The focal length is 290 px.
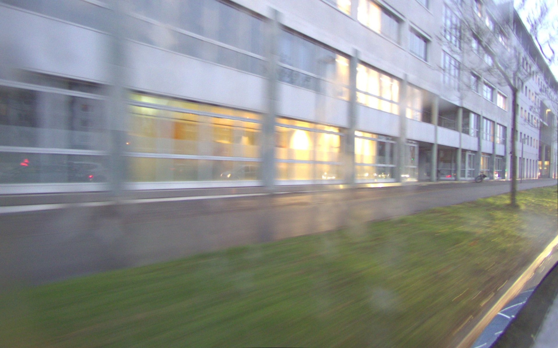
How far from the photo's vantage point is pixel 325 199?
10.2m

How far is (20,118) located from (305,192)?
9.06 metres

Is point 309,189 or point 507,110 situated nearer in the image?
point 309,189

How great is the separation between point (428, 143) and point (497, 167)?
15500 millimetres

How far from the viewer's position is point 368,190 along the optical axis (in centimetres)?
1354

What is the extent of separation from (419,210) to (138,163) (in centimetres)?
817

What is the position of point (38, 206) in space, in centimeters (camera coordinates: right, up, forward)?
(-550, -80, 671)

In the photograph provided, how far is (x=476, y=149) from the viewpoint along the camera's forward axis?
28659mm

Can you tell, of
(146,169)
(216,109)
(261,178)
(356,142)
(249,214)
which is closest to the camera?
(249,214)

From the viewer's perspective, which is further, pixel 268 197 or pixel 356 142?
pixel 356 142

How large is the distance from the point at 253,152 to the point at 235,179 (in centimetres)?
127

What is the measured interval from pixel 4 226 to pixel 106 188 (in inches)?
108

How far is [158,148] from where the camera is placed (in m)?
8.80

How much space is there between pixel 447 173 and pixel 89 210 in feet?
95.3

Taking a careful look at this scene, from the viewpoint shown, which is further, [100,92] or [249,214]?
[100,92]

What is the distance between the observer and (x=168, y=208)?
7216 millimetres

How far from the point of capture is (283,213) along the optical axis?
22.3 feet

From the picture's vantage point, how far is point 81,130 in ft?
24.8

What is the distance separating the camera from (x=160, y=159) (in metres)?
8.87

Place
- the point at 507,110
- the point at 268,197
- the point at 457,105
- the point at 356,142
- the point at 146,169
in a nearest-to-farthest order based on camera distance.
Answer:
1. the point at 146,169
2. the point at 268,197
3. the point at 356,142
4. the point at 457,105
5. the point at 507,110

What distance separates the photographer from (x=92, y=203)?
24.3ft

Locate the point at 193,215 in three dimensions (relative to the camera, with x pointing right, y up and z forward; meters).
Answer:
(-1.88, -0.98, 6.62)

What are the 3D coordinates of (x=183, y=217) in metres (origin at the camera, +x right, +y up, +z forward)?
(-2.01, -0.99, 6.36)
